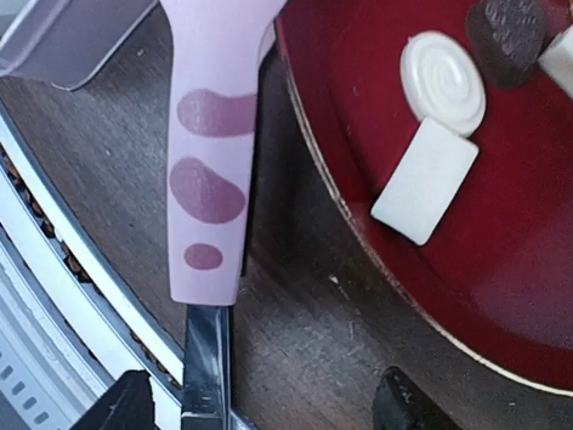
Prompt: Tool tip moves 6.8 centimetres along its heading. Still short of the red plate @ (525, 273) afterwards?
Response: no

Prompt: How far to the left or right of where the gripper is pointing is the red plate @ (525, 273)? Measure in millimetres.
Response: right 100

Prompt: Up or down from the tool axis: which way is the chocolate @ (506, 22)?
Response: up

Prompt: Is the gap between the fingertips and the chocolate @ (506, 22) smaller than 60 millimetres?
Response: no

